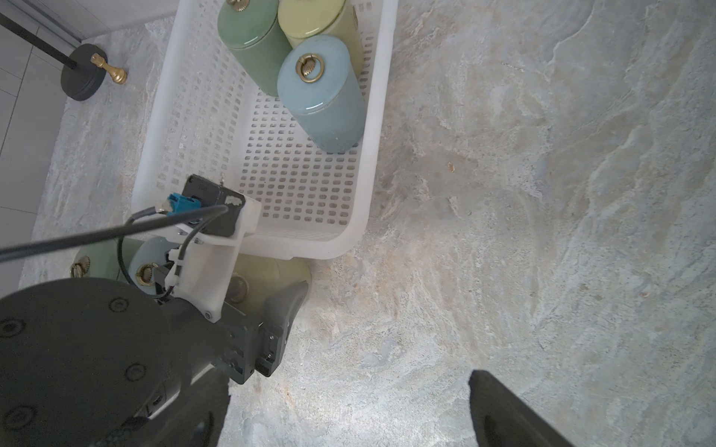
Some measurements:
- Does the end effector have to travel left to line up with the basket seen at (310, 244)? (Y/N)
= Y
